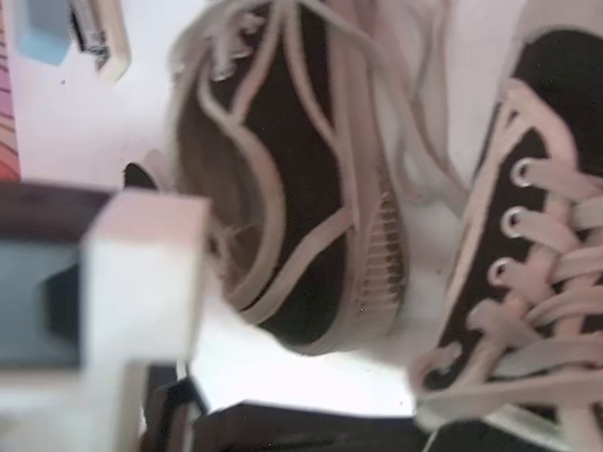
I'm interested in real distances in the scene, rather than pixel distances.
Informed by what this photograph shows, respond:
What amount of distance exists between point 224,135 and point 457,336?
5.02 inches

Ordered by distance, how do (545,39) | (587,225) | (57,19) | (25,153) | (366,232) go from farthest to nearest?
1. (25,153)
2. (57,19)
3. (366,232)
4. (545,39)
5. (587,225)

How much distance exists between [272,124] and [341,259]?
0.200ft

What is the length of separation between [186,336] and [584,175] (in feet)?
0.38

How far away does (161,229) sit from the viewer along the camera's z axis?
0.11 meters

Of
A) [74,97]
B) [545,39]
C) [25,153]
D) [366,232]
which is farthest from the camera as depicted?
[25,153]

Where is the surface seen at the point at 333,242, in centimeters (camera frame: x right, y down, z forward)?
(1.5, 0.7, 21.2)

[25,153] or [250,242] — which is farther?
[25,153]

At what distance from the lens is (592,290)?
0.11 metres

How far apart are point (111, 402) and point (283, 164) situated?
112 mm

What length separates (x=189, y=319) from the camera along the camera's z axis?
0.11 metres

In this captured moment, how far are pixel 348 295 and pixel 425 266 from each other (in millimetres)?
40

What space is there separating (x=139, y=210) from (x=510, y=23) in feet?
0.52

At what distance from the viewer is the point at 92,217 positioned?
0.375ft

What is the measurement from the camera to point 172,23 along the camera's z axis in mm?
388

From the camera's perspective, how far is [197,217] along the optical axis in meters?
0.12

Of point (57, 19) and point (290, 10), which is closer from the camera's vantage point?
point (290, 10)

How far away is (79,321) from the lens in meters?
0.11

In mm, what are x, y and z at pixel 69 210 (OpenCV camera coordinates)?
(-48, -2, 116)

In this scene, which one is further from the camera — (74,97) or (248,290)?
(74,97)

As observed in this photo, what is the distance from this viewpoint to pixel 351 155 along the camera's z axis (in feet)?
0.71

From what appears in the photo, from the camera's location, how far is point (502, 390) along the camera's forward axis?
11.0 centimetres

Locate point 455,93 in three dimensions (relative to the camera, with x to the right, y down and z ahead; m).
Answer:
(0.070, -0.056, 0.210)
